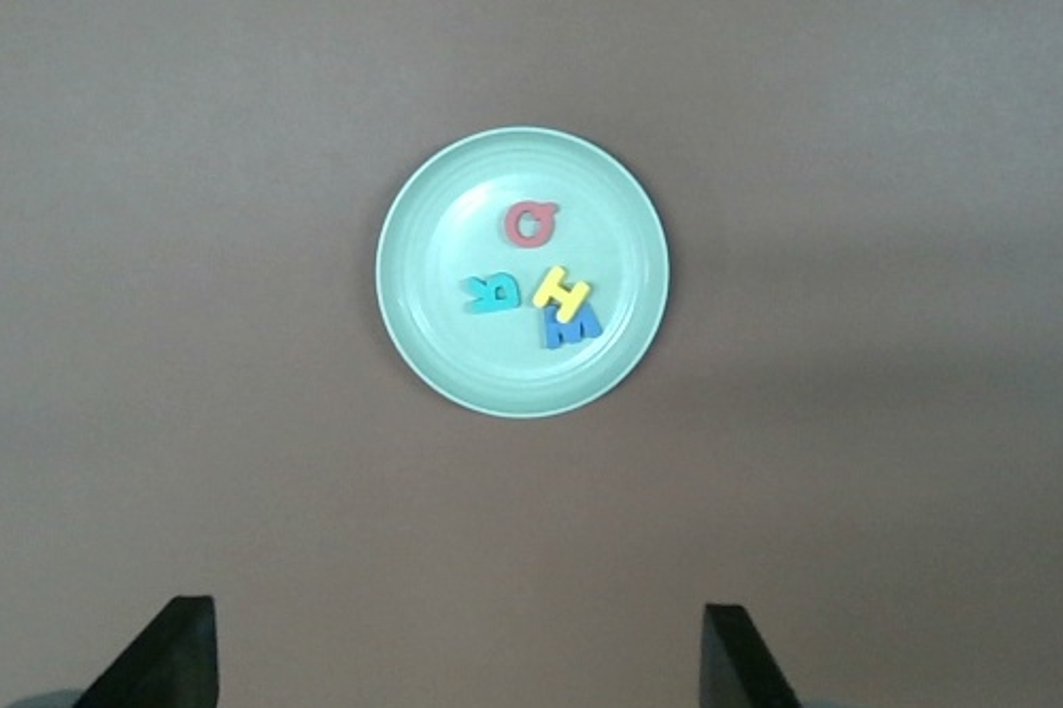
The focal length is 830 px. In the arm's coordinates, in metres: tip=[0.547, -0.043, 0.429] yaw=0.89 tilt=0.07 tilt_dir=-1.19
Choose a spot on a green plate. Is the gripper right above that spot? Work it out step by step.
Green plate: pixel (475, 239)
Spot straight below the gripper: (520, 329)
Error right in the picture ≈ -0.031 m
Error up in the picture ≈ 0.065 m
Picture right, in the arm's axes = (cos(yaw), sin(yaw)) = (cos(0.89), sin(0.89)) = (0.629, 0.777)
Picture up, in the arm's axes = (-sin(yaw), cos(yaw)) = (-0.777, 0.629)
Move = error right × picture right + error up × picture up = -0.031 × (0.629, 0.777) + 0.065 × (-0.777, 0.629) = (-0.070, 0.017) m
Goal = tip + move = (0.547, -0.043) + (-0.070, 0.017) = (0.477, -0.026) m
Distance to move = √((-0.070)² + 0.017²) = 0.072 m
Lined up (within 0.02 m)? 0.072 ≥ 0.02, so no
